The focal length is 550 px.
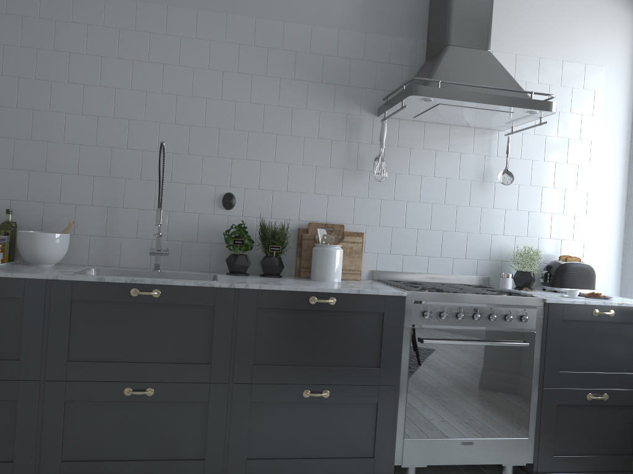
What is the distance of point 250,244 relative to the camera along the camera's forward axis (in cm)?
303

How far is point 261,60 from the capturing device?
3214 mm

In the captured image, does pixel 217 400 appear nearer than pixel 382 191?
Yes

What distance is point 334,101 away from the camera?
330 centimetres

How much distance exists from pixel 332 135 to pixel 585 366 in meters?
1.92

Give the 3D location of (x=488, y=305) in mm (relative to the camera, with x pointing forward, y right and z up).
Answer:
(2856, 894, -359)

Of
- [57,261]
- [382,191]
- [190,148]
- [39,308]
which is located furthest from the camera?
[382,191]

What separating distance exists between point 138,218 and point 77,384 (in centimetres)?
100

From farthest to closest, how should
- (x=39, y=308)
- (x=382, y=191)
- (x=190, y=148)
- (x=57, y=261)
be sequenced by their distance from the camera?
(x=382, y=191), (x=190, y=148), (x=57, y=261), (x=39, y=308)

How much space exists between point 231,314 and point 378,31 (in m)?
1.95

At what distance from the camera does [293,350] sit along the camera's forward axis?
267cm

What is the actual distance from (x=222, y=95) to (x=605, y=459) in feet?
9.67

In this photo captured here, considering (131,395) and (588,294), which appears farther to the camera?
(588,294)

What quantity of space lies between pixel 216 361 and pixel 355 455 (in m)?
0.85

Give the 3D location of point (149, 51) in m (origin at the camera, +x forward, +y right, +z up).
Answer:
(3.09, -0.94, 1.05)

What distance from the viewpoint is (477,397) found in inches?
112

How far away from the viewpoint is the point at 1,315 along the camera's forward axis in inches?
95.2

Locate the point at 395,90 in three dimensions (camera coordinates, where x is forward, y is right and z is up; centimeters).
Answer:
(305, 44, 82)

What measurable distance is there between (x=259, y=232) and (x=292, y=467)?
124 cm

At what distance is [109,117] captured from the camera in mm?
3063

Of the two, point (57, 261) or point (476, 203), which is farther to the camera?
point (476, 203)

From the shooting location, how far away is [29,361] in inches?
95.8

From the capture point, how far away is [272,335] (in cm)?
265
